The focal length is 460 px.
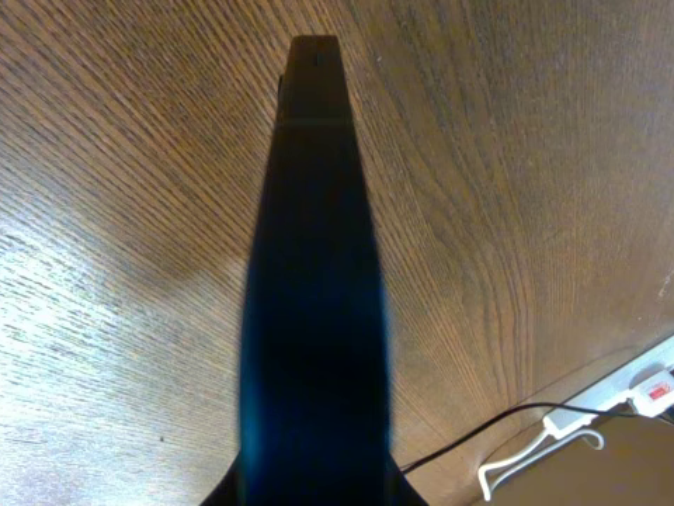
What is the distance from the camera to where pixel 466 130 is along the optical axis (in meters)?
0.163

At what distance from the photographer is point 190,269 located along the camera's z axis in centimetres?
15.1

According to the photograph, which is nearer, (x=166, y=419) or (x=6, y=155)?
(x=6, y=155)

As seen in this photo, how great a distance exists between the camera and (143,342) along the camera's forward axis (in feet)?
0.545

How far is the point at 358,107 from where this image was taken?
136mm

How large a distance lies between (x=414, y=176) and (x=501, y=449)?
57.0 centimetres

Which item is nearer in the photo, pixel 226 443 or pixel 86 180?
pixel 86 180

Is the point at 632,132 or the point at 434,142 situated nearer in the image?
the point at 434,142

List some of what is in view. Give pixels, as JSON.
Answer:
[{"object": "phone", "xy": [316, 267]}]

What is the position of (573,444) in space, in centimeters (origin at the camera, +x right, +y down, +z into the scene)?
(47.3, 38.4, 92.6)

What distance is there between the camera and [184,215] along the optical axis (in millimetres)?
135

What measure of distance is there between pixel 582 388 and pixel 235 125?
59.5 centimetres

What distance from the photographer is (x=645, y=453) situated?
34.75 inches

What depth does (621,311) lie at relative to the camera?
41.0 centimetres

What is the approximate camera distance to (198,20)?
10.1 centimetres

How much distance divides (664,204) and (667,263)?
4.35 inches

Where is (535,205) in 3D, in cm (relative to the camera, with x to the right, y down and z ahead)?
(9.4, -2.2, 22.0)

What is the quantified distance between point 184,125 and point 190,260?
0.160 ft
